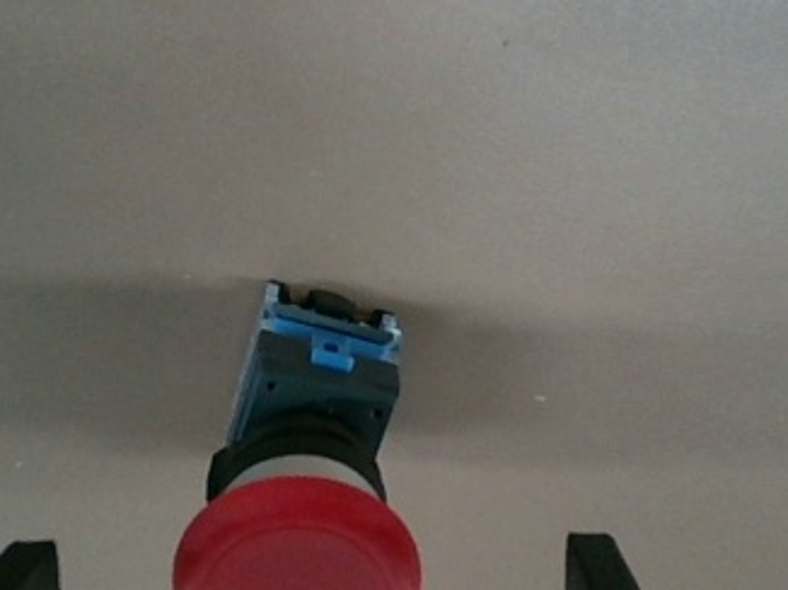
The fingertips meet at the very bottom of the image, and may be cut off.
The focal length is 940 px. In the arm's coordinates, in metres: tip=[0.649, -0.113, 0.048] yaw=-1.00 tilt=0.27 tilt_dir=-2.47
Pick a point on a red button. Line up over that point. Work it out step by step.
Red button: pixel (298, 586)
Going straight down, the gripper lands at: (316, 565)
Offset right in the image ≈ -0.002 m
Offset up in the image ≈ 0.013 m (measured in the arm's xy plane; from this camera angle, the point appears below the landing spot)
Image right, in the arm's axes = (cos(yaw), sin(yaw)) = (cos(-1.00), sin(-1.00)) = (0.540, -0.841)
Image up, in the arm's axes = (-sin(yaw), cos(yaw)) = (0.841, 0.540)
Move = offset right × image right + offset up × image up = -0.002 × (0.540, -0.841) + 0.013 × (0.841, 0.540) = (0.010, 0.009) m
Target = tip + move = (0.649, -0.113) + (0.010, 0.009) = (0.659, -0.104) m
Length of the move = √(0.010² + 0.009²) = 0.013 m
Lined up before the move (within 0.02 m)? 0.013 < 0.02, so yes
